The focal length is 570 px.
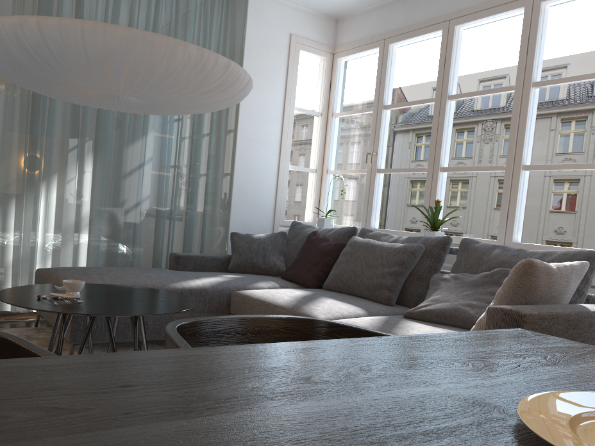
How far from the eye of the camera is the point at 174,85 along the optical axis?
280 cm

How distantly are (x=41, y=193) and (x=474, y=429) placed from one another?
398 cm

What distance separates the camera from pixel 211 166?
4.79m

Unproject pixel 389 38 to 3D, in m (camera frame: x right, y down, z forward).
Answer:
(0.77, -1.54, 4.83)

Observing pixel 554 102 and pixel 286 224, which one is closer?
pixel 286 224

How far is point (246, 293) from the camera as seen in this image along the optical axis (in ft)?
11.6

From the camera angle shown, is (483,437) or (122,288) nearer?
(483,437)

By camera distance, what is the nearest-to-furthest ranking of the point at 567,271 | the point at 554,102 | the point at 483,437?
1. the point at 483,437
2. the point at 567,271
3. the point at 554,102

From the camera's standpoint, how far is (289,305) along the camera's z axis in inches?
124

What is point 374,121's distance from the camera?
4.90 metres

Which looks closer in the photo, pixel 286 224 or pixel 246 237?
pixel 246 237

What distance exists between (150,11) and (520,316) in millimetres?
3662

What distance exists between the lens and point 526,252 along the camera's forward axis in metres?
2.99

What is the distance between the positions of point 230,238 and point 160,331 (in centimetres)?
139

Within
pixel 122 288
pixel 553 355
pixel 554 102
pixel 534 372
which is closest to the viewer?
pixel 534 372

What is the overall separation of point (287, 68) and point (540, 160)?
2343 inches

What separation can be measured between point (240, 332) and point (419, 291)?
2319mm

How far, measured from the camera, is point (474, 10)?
13.5ft

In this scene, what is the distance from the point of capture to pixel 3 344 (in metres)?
0.89

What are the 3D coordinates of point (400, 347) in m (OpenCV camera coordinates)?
(0.19, 0.23, 1.04)

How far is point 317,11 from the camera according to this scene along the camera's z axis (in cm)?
529

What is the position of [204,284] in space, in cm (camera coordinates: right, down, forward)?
(-59, 40, 361)

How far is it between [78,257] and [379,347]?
365cm
